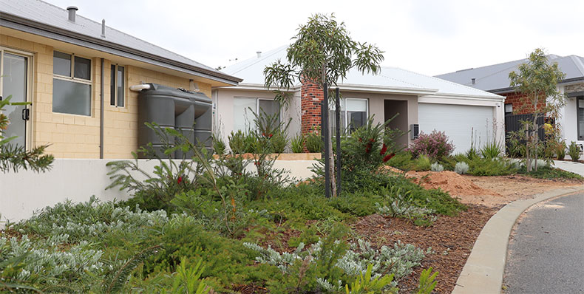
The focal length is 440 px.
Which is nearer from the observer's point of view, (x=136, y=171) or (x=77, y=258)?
(x=77, y=258)

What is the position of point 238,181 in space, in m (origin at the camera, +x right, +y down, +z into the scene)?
(-0.74, 0.48, 6.03)

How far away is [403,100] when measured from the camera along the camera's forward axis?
1858cm

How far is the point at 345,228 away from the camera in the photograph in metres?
3.53

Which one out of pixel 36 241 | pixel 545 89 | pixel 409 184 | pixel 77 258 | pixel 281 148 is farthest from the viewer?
pixel 545 89

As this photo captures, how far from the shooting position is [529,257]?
4.60 metres

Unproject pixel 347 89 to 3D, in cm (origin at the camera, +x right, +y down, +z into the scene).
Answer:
(211, -219, 1645)

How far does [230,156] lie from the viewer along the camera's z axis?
6.70 m

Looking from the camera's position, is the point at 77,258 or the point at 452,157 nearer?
the point at 77,258

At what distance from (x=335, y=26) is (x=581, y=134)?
1845 cm

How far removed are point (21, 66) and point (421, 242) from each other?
7243mm

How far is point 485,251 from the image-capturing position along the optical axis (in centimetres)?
452

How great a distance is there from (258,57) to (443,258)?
1715 cm

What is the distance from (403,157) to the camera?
29.0 feet

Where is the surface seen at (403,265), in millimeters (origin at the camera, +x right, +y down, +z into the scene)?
(935, 991, 3633)

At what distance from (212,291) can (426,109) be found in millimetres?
18414

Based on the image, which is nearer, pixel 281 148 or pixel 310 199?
pixel 310 199

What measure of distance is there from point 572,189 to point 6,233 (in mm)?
11825

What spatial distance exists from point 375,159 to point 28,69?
6.31m

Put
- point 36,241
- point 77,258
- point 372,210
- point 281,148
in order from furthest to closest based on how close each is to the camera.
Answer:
point 281,148
point 372,210
point 36,241
point 77,258

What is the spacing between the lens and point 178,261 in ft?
10.8

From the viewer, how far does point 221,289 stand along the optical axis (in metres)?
2.82

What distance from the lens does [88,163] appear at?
5934mm
